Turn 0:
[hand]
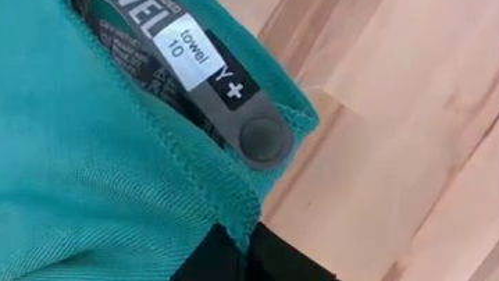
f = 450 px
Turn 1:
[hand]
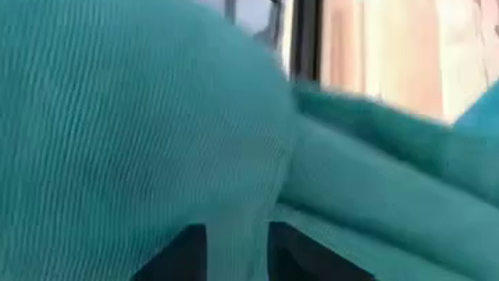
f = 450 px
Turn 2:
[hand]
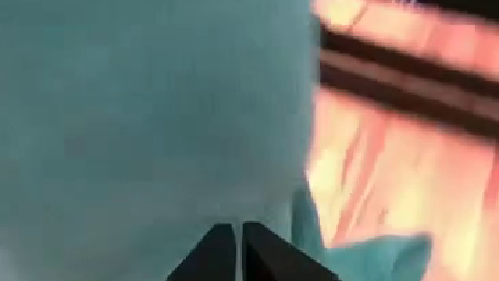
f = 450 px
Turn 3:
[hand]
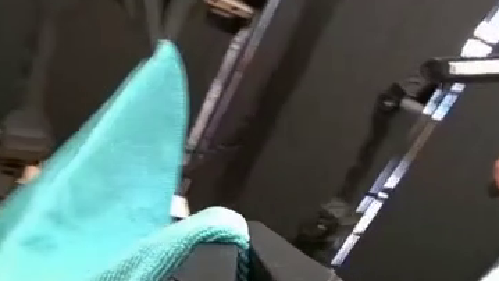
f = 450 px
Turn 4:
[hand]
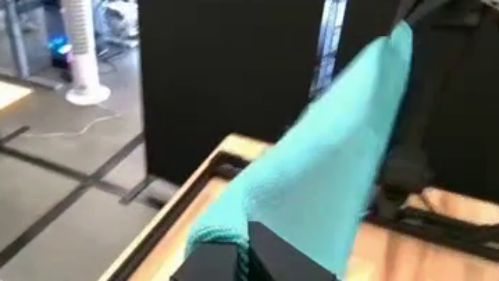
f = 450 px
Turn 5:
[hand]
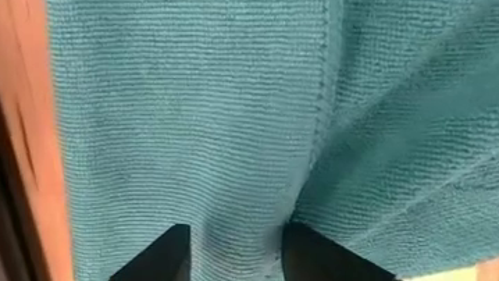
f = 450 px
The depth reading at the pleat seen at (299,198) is 11.3 centimetres.
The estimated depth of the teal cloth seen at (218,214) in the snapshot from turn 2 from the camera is 11.0 centimetres.
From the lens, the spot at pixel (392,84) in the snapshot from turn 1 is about 36.4 centimetres away.
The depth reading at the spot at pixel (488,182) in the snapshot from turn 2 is 40.8 centimetres.
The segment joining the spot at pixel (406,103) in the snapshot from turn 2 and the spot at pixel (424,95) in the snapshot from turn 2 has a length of 2.2 centimetres.
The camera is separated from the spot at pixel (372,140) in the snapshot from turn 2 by 43.4 centimetres.
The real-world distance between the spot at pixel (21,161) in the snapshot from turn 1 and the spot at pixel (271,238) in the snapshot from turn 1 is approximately 5.6 centimetres.
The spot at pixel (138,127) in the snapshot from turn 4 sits 311.2 centimetres from the camera.
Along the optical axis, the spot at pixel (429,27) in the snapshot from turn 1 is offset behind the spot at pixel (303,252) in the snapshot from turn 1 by 27.4 centimetres.
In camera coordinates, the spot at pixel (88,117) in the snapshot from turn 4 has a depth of 319.6 centimetres.
